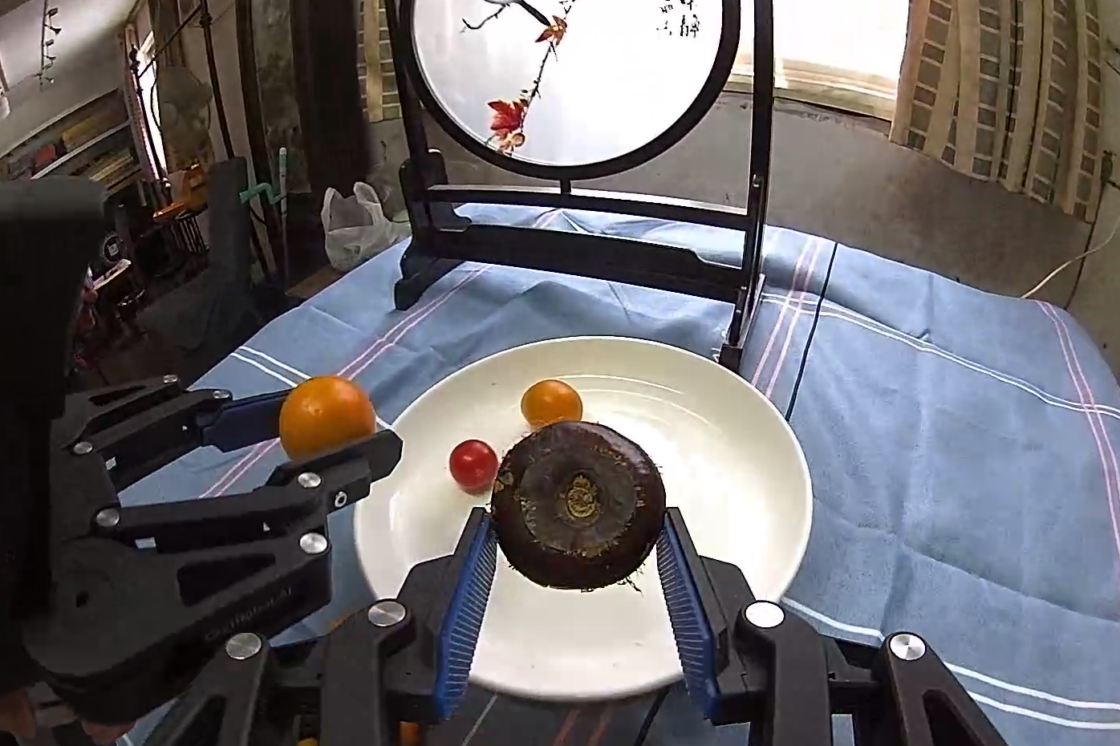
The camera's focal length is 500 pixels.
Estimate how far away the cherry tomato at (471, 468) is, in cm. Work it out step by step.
True span ≈ 3.3 cm
Endpoints: (464, 491), (480, 440)
Span in the image = √((480 - 464)² + (491 - 440)²) = 53 px
Depth = focal length × true span / span in the image = 500 × 3.3 / 53 = 31.1 cm
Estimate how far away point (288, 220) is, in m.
1.483
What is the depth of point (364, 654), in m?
0.061
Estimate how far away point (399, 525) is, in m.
0.267
